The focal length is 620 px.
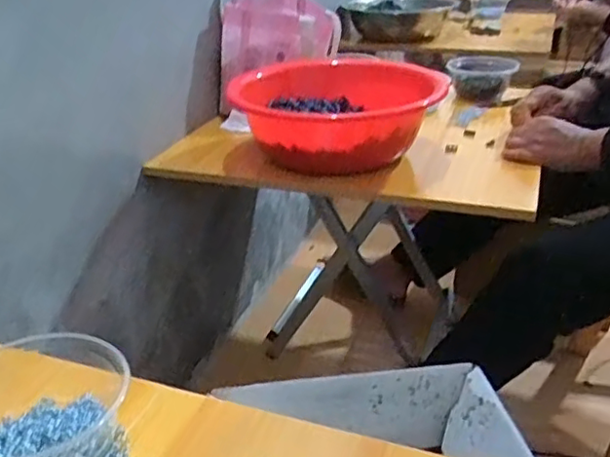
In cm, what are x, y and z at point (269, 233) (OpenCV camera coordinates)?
(-9.0, 1.4, 156.0)

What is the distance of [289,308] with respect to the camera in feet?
4.47

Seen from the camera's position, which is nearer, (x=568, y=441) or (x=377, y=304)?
(x=568, y=441)

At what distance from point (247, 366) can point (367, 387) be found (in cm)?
51.0

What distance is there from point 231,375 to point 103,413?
2.830 ft

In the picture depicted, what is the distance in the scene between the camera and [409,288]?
58.44 inches

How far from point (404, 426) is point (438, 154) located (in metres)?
0.44

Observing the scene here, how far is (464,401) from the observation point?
34.00 inches

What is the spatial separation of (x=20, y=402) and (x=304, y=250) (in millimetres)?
1251

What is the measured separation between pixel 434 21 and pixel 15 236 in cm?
132.4

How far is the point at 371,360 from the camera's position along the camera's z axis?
53.95 inches

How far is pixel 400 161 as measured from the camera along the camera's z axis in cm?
98.6

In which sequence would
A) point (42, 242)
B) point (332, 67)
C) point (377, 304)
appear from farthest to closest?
point (377, 304) → point (332, 67) → point (42, 242)

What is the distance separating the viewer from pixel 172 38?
119.2cm

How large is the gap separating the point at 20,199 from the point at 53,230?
7.2 centimetres

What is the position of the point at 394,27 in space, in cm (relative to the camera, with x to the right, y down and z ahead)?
(24.9, -56.1, 180.6)

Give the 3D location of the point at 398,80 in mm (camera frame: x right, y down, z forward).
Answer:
(162, -258, 1120)

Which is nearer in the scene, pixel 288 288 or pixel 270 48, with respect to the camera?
pixel 270 48

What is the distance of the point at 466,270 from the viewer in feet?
4.68

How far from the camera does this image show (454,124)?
115.4 centimetres

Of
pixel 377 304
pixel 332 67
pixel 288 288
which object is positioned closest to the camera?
pixel 332 67

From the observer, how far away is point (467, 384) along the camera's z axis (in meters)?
0.87

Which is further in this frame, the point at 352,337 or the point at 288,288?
the point at 288,288
